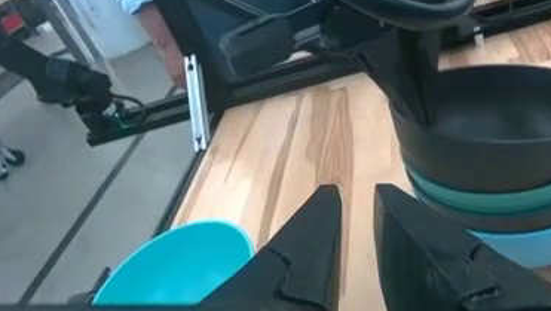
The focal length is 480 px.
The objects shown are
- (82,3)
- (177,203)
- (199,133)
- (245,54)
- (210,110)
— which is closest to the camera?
(245,54)

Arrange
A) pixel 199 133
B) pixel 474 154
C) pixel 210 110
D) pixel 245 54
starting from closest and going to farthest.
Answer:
pixel 245 54, pixel 474 154, pixel 199 133, pixel 210 110

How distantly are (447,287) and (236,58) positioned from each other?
0.187 metres

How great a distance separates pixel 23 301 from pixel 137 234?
0.512 metres

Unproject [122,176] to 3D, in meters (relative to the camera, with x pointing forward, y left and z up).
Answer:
(2.662, 0.814, -0.106)

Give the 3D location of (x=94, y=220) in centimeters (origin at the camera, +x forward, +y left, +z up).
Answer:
(239.6, 86.0, -30.7)

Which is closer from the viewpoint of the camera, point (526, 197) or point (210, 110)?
point (526, 197)

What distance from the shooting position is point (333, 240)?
0.251 ft

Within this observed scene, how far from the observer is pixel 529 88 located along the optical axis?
14.15 inches

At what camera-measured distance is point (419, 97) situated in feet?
0.913

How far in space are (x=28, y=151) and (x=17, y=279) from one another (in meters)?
1.518

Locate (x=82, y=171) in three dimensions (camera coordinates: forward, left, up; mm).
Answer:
(2890, 1113, -89)

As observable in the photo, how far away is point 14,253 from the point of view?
2437mm

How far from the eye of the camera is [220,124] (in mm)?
780

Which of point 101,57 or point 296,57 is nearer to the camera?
point 296,57

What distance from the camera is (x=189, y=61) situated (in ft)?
2.501

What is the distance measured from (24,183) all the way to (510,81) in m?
3.225

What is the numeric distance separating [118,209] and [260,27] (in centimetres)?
230.8

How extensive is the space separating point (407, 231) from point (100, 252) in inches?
88.46

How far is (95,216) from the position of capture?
7.926 feet

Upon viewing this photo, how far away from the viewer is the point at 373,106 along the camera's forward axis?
2.093 ft

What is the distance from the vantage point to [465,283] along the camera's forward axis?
6.3 cm

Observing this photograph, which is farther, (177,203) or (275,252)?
(177,203)
